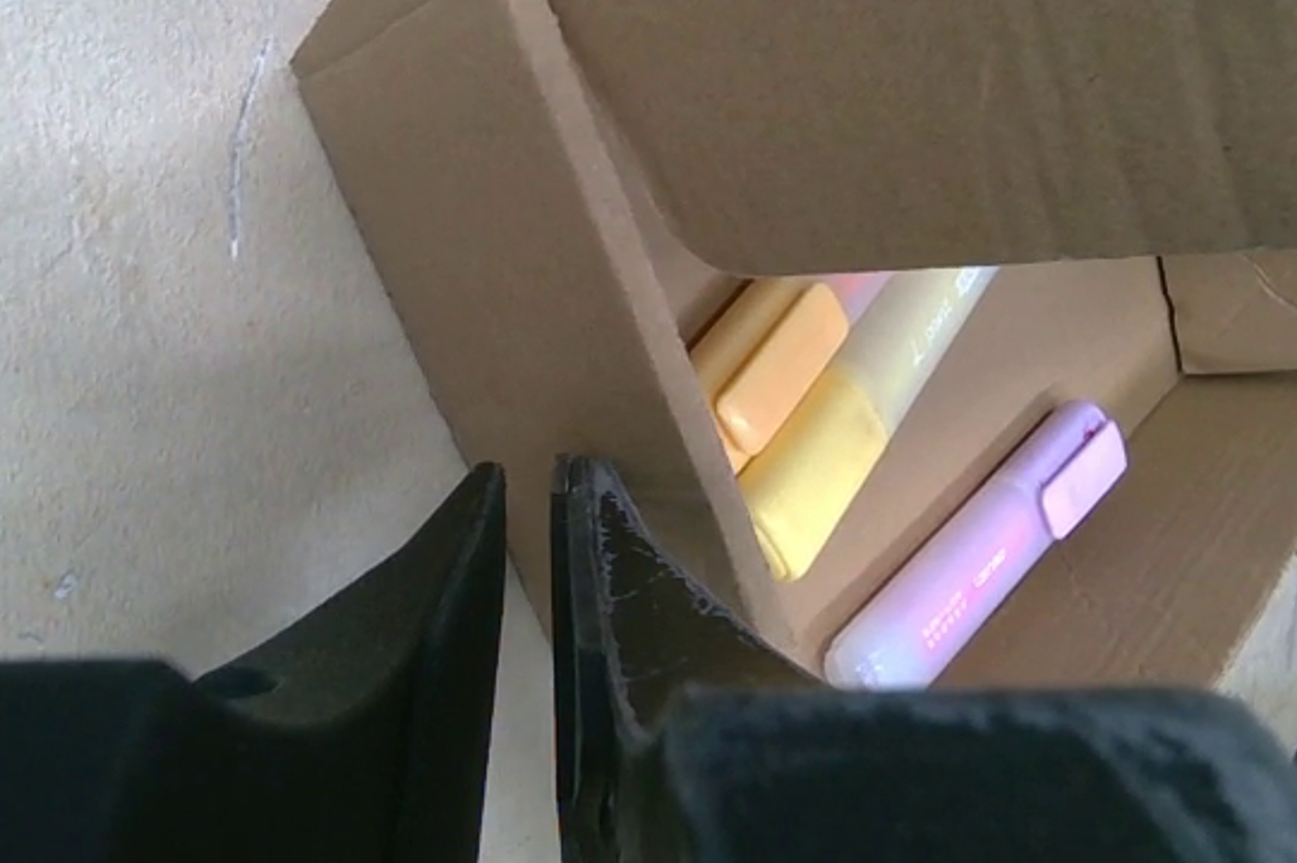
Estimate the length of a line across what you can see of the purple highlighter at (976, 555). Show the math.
Real size ≈ 2.3 cm
Endpoints: (945, 526), (1011, 589)
Size in the image = √((1011 - 945)² + (589 - 526)²) = 91 px
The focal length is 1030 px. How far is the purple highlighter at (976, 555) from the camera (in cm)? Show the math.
Distance from the camera = focal length · real size / size in the image = 1030 · 2.3 / 91 = 26.0 cm
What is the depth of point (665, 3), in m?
0.112
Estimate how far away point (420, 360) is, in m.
0.175
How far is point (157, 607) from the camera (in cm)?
15.0
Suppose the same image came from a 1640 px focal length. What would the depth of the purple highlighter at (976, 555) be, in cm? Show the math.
Distance from the camera = focal length · real size / size in the image = 1640 · 2.3 / 91 = 41.5 cm
